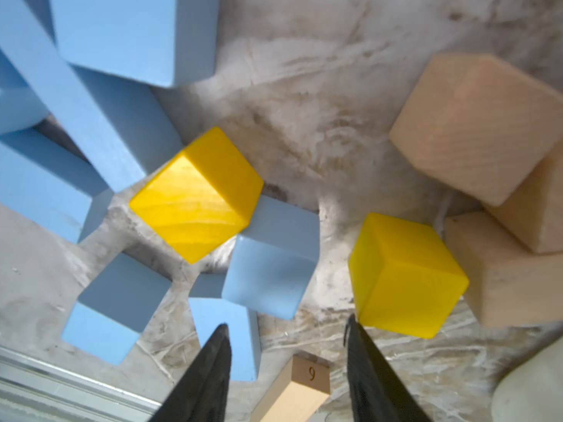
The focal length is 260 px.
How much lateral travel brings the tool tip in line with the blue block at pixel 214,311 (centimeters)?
3.7 cm left
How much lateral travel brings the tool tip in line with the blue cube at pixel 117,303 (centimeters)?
7.8 cm left
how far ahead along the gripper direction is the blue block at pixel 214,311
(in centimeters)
2.4 cm
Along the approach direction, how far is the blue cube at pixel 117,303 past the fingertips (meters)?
0.019 m
